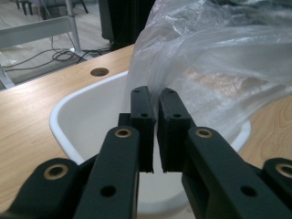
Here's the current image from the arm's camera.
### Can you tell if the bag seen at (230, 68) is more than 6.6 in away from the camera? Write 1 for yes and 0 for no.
0

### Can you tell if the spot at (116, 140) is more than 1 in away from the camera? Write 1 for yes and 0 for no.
1

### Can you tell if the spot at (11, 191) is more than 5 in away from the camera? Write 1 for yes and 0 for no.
1

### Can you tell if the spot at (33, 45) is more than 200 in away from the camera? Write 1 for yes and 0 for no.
0

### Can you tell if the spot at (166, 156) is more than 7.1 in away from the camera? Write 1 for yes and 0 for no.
0

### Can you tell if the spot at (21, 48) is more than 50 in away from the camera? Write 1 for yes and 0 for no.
1

